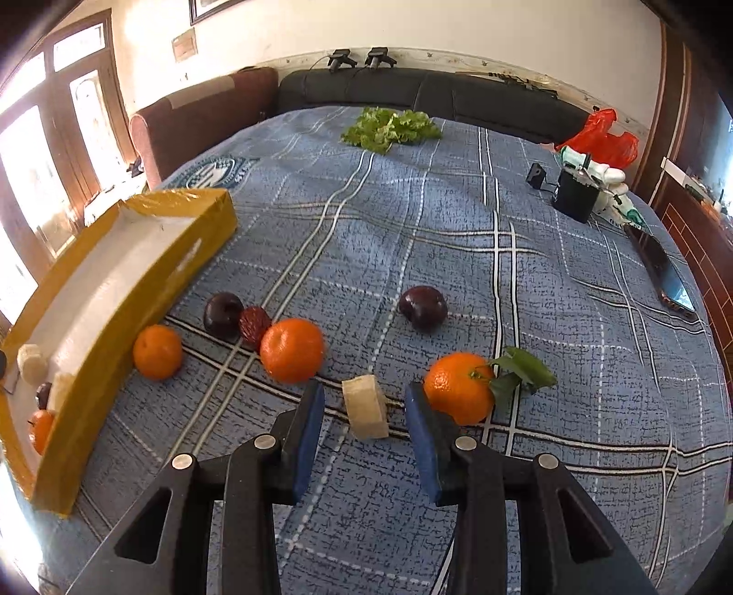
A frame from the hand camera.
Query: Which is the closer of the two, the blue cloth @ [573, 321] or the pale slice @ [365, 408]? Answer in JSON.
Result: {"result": "pale slice"}
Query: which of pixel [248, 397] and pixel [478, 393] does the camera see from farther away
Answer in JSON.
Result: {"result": "pixel [248, 397]"}
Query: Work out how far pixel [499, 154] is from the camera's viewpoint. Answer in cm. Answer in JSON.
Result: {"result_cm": 36.5}
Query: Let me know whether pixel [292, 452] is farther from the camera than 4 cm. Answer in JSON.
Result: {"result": true}
